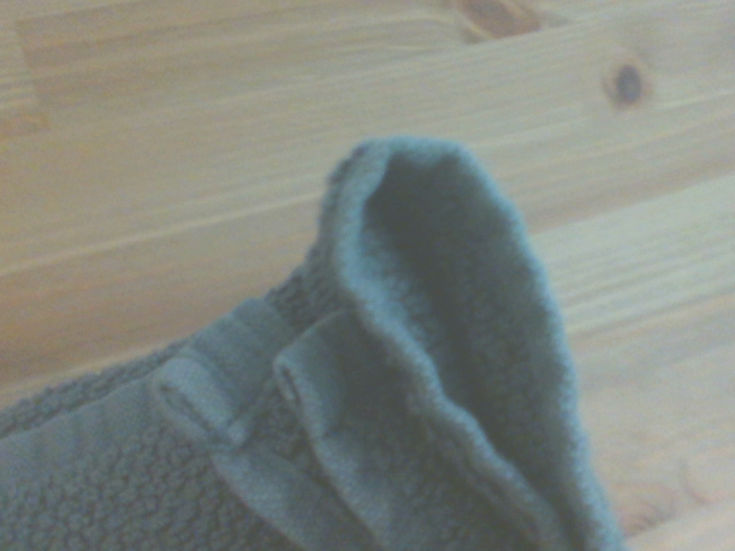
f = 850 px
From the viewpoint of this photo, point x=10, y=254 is 277 millimeters away.
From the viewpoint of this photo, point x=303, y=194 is 303 millimeters away.
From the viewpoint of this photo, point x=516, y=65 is 342 millimeters away.
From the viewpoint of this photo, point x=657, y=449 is 289 millimeters away.
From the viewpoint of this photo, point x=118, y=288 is 277 millimeters away.
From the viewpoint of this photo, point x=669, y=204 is 328 millimeters away.
